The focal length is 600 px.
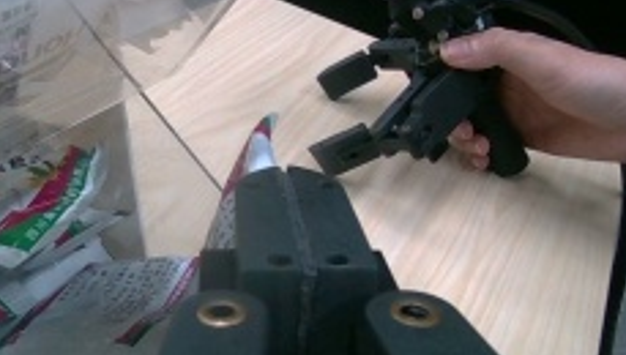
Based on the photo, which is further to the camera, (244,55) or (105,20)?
(244,55)

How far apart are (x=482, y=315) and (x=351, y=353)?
25.7 cm

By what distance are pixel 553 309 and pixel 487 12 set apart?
17.2 centimetres

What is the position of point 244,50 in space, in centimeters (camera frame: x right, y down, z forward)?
(-5.9, -10.7, 49.6)

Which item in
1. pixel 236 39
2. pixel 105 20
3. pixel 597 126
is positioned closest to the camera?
pixel 105 20

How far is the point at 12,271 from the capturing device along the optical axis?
20.9cm

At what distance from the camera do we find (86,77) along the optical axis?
5.29 inches

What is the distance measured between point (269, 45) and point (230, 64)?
0.056m

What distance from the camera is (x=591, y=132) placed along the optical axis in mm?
381

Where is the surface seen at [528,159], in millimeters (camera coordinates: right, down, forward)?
(143, -12, 426)

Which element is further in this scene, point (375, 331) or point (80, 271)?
point (80, 271)

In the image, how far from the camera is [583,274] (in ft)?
1.217

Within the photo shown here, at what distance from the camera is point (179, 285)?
20.2cm

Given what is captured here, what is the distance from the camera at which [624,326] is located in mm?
1368

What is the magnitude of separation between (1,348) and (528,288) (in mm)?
276

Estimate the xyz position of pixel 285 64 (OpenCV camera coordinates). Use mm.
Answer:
(-25, -94, 497)

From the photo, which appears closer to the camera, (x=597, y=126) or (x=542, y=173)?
(x=597, y=126)

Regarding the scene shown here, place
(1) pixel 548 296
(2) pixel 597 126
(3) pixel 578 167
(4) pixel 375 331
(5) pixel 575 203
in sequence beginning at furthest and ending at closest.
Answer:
(3) pixel 578 167, (5) pixel 575 203, (2) pixel 597 126, (1) pixel 548 296, (4) pixel 375 331

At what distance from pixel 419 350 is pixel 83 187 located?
17.5 cm

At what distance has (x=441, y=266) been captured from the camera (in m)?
0.345

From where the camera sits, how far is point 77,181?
0.694 feet

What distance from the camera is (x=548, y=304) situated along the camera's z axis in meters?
0.344
